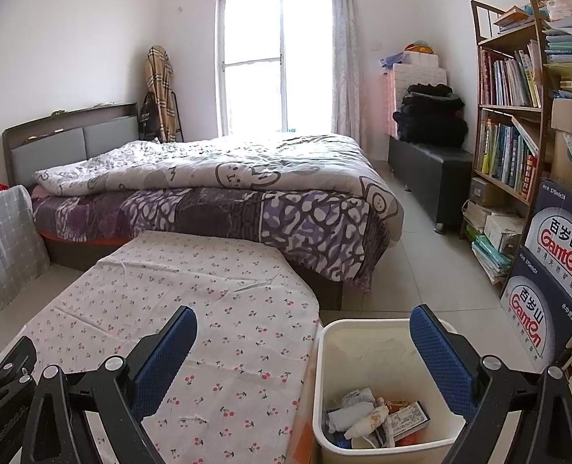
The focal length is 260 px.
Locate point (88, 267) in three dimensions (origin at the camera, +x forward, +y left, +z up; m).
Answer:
(0.994, 0.956, -0.165)

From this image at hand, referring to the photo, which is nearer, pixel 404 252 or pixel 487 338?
pixel 487 338

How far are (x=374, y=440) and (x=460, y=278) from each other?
76.3cm

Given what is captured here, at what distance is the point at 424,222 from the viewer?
1325mm

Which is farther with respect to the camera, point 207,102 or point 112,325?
point 207,102

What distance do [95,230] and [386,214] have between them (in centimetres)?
103.3

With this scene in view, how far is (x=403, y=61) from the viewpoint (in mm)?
1681

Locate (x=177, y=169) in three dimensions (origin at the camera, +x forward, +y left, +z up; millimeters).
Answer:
(829, 371, 214)

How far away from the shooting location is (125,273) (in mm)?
538

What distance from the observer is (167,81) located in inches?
93.72

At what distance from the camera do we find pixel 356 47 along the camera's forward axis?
1.991 m

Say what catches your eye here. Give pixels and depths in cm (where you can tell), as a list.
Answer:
- white bin (326, 388)
- trash (372, 419): 37.7 cm

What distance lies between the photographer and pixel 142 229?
0.764m

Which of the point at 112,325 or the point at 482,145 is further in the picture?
the point at 482,145

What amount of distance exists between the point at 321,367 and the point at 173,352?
0.931 feet

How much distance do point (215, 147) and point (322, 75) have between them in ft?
4.934

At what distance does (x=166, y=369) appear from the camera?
0.262 ft

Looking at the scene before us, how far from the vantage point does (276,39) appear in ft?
7.263
